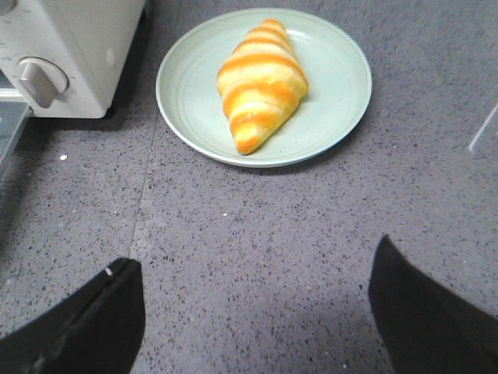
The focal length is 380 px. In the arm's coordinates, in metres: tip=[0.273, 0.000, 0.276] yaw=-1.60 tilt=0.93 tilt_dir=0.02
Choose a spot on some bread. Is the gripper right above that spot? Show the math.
Bread: at (261, 78)
Spot straight below the gripper: (273, 361)
Gap right in the picture ≈ 0.002 m
Gap up in the picture ≈ 0.210 m
Picture right, in the arm's axes = (cos(yaw), sin(yaw)) = (cos(-1.60), sin(-1.60)) = (-0.029, -1.000)
Picture up, in the arm's axes = (-sin(yaw), cos(yaw)) = (1.000, -0.029)
Move = gap right × picture right + gap up × picture up = 0.002 × (-0.029, -1.000) + 0.210 × (1.000, -0.029) = (0.210, -0.008) m
New position = tip + move = (0.273, 0.000) + (0.210, -0.008) = (0.483, -0.008) m
Distance to move = √(0.210² + (-0.008)²) = 0.210 m
Lined up (within 0.02 m)? 0.210 ≥ 0.02, so no
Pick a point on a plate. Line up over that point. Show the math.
Plate: at (336, 68)
Spot straight below the gripper: (273, 361)
Gap right in the picture ≈ 0.074 m
Gap up in the picture ≈ 0.256 m
Picture right, in the arm's axes = (cos(yaw), sin(yaw)) = (cos(-1.60), sin(-1.60)) = (-0.029, -1.000)
Picture up, in the arm's axes = (-sin(yaw), cos(yaw)) = (1.000, -0.029)
Move = gap right × picture right + gap up × picture up = 0.074 × (-0.029, -1.000) + 0.256 × (1.000, -0.029) = (0.254, -0.081) m
New position = tip + move = (0.273, 0.000) + (0.254, -0.081) = (0.527, -0.081) m
Distance to move = √(0.254² + (-0.081)²) = 0.267 m
Already lined up (within 0.02 m)? 0.267 ≥ 0.02, so no
